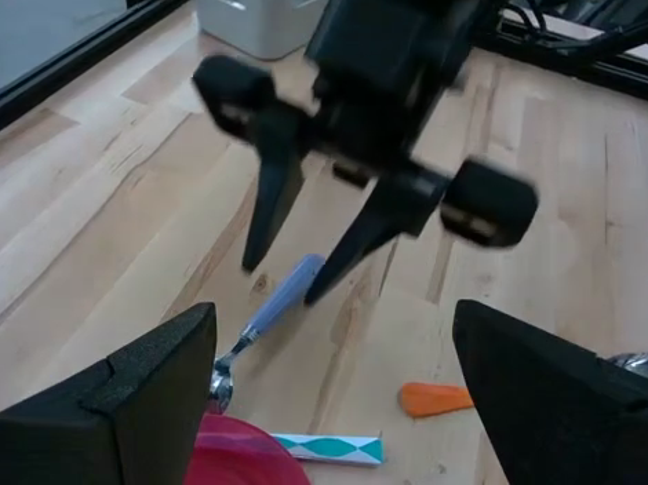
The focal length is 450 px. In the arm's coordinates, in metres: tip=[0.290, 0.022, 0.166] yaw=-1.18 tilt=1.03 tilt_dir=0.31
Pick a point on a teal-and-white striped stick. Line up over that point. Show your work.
Teal-and-white striped stick: at (326, 445)
Going straight down, the gripper lands at: (280, 466)
Error right in the image ~ 0.028 m
Error up in the image ~ 0.015 m
Image right, in the arm's axes = (cos(yaw), sin(yaw)) = (cos(-1.18), sin(-1.18)) = (0.381, -0.925)
Image up, in the arm's axes = (-sin(yaw), cos(yaw)) = (0.925, 0.381)
Move = error right * image right + error up * image up = 0.028 * (0.381, -0.925) + 0.015 * (0.925, 0.381) = (0.025, -0.020) m
Goal = tip + move = (0.290, 0.022) + (0.025, -0.020) = (0.315, 0.002) m
Length of the move = sqrt(0.025**2 + (-0.020)**2) = 0.032 m
Lined up to begin with (within 0.02 m)? 0.032 >= 0.02, so no
